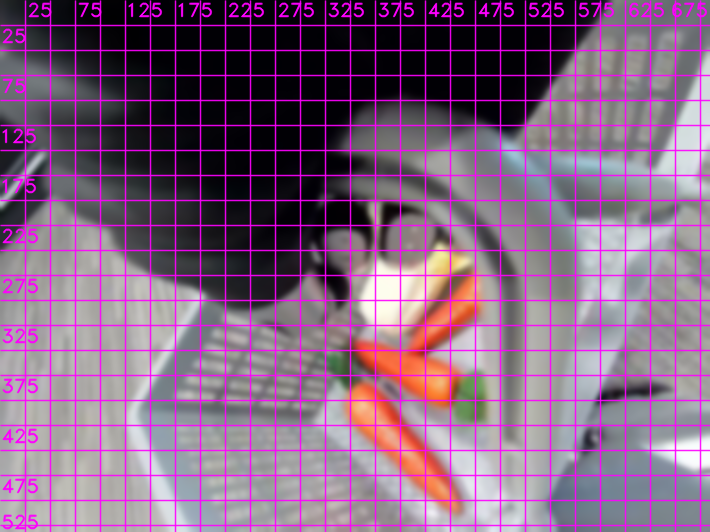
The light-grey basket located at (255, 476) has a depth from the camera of 24.3 centimetres.
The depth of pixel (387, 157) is 5.6 centimetres.
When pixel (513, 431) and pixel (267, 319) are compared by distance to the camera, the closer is pixel (513, 431).
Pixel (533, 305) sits 5.6 centimetres from the camera.
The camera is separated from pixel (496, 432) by 7.7 centimetres.
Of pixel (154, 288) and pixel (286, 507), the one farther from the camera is pixel (154, 288).
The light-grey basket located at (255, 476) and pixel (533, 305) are 25.4 centimetres apart.
